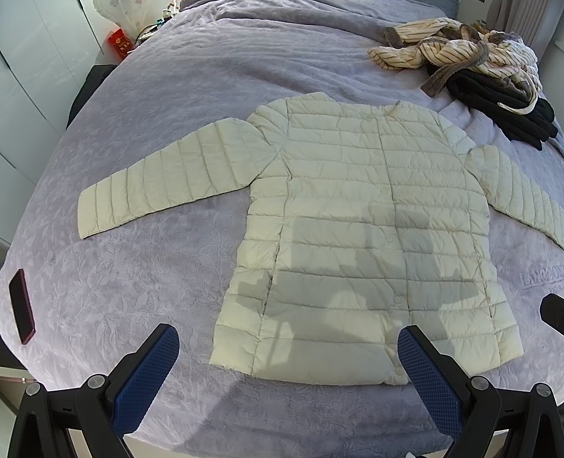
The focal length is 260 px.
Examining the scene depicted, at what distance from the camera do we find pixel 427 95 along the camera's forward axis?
1.793 ft

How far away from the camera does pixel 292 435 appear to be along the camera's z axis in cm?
23.3

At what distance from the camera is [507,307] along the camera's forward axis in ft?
0.90

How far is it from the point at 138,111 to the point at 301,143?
463 millimetres

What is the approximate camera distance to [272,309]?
0.29m

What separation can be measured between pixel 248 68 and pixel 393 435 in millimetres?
814

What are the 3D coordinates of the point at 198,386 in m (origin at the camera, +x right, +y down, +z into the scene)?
(-0.103, 0.187, 0.263)

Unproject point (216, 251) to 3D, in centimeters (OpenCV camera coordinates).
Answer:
(-9.3, 3.1, 36.5)

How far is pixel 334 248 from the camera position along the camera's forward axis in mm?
331

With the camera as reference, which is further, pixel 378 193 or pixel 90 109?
pixel 90 109

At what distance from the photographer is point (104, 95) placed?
0.64 meters

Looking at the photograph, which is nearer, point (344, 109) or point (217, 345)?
point (217, 345)

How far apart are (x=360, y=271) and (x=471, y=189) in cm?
27.3

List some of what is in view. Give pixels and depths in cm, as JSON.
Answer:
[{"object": "bed", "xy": [157, 292], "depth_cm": 33.6}, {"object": "cream jacket", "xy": [369, 237], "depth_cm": 33.9}]

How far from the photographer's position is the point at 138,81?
2.154ft

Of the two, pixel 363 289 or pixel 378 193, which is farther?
pixel 378 193

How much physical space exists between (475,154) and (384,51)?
39.6 centimetres

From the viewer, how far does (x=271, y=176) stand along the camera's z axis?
1.340 feet
